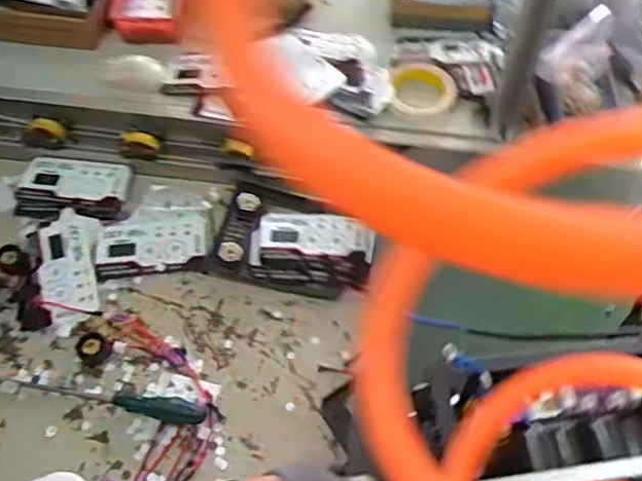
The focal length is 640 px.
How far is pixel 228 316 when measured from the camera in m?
0.859

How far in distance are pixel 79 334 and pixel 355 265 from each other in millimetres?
365

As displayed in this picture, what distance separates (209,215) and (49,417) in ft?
1.062

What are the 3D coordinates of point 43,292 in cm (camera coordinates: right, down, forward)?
(-35.7, 6.8, 86.0)

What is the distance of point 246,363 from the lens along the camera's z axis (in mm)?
822

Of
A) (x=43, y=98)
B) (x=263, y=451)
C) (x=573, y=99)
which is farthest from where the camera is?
(x=43, y=98)

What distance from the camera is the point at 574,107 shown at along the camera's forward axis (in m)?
0.846

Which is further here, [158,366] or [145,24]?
[145,24]

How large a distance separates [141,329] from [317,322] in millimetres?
226

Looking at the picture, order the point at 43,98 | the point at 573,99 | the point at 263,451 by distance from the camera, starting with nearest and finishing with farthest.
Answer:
the point at 263,451 < the point at 573,99 < the point at 43,98

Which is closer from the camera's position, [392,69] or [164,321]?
[164,321]

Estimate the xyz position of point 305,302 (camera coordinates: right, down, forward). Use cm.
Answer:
(-2.0, 8.5, 87.0)

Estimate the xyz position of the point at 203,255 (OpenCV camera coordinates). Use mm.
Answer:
(-161, 21, 897)

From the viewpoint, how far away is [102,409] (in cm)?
79.8

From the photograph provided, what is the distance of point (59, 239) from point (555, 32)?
0.738 m

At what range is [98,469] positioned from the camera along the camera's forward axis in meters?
0.762

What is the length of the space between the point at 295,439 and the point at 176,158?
0.435 metres

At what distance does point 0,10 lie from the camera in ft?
3.191

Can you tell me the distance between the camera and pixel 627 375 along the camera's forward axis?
6.97 inches

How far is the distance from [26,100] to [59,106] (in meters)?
0.042

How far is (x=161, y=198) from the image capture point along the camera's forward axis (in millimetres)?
930

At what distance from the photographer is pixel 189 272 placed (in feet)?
2.919

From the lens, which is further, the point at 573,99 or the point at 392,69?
the point at 392,69
